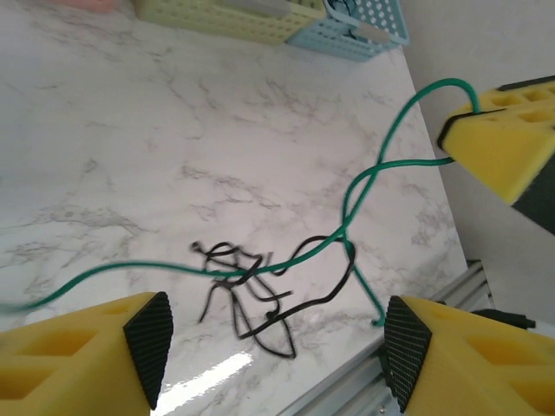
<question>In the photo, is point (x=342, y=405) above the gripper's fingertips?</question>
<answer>no</answer>
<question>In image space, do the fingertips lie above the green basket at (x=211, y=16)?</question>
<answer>no</answer>
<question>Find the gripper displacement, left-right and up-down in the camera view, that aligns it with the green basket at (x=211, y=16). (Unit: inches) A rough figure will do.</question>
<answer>3 left; 3 up</answer>
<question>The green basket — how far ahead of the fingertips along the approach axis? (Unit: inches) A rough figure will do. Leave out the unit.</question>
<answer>13</answer>
